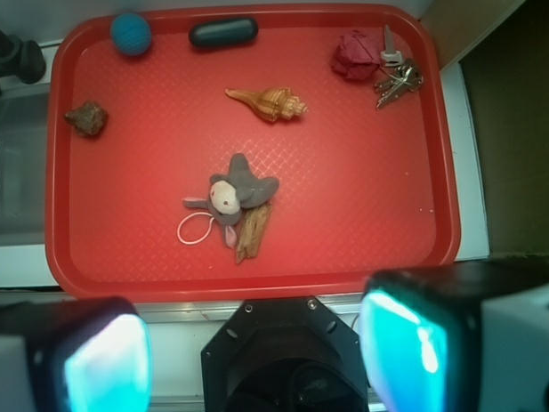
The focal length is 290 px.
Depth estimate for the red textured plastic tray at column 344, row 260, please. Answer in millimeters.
316 millimeters
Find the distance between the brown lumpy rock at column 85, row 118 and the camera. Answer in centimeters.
29.8 centimeters
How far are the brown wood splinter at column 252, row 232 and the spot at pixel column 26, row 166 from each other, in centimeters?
27.6 centimeters
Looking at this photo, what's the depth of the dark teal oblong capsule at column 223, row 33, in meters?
0.318 meters
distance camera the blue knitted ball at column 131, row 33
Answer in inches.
11.7 inches
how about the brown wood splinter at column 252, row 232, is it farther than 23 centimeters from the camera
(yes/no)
Yes
